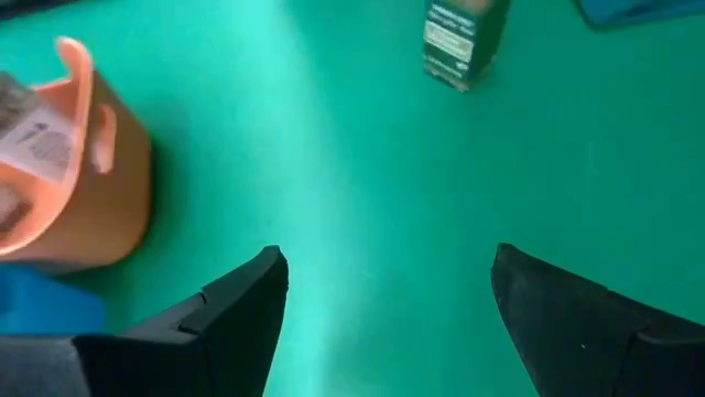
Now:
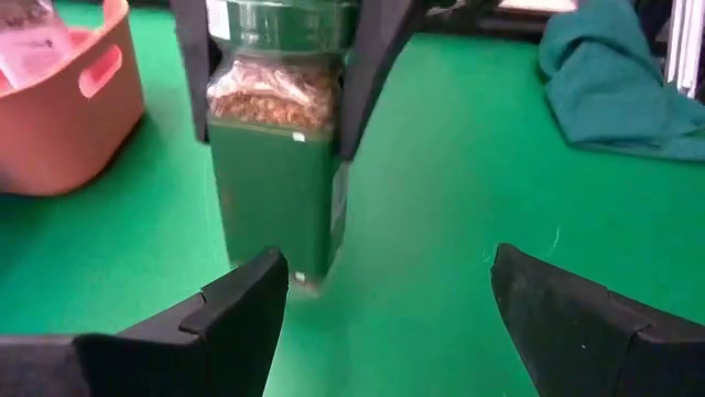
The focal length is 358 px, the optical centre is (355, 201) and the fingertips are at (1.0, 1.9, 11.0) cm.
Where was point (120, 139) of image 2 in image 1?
[148, 183]
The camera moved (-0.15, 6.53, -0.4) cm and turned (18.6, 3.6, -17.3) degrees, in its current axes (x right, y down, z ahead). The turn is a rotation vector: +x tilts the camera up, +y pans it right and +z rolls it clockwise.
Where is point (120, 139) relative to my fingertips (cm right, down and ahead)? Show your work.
In image 1: (148, 183)
Lens distortion: small
Corrected for the turn = (148, 183) rotated by (-18.6, -3.6, 17.3) degrees = (113, 233)
Parallax in y = 233 - 139 = 94 px
Pixels from centre = 233 - 201 = 32 px
Depth = (focal length · move down - pixels from centre · move ahead) / parallax = (358 · 6.53 - 32 · (-0.4)) / 94 = (2337.74 - (-12.8)) / 94 = 2350.54 / 94 = 25.0 cm
Right of the camera ≈ -16.6 cm
Down from the camera ≈ -4.4 cm
From the fingertips = (right, down, depth) - fingertips = (-16.6, -4.4, 25.0) - (1.0, 1.9, 11.0) = (-17.6, -6.3, 14.0) cm
Would the fingertips close on that exact spot? no
